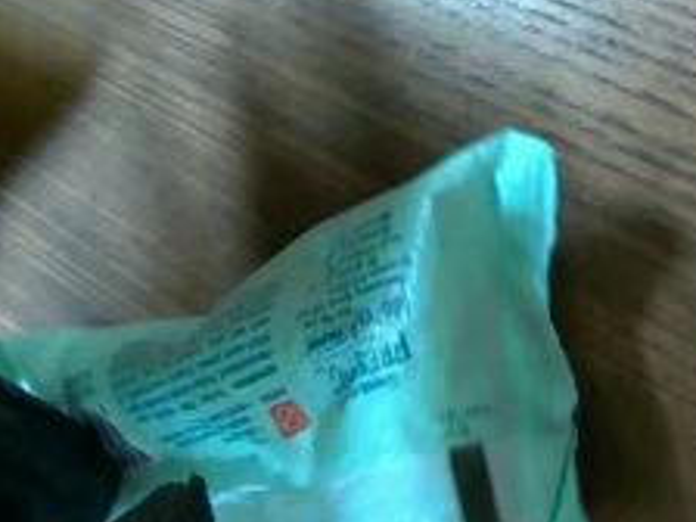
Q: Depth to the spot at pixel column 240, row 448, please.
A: Around 15.9 centimeters
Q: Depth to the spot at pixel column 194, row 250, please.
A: Around 19.6 centimeters
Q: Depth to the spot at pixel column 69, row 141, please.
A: Around 21.6 centimeters
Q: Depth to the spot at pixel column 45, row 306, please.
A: Around 22.1 centimeters
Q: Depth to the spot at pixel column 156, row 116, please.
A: Around 20.0 centimeters
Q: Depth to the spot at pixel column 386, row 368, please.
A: Around 13.6 centimeters
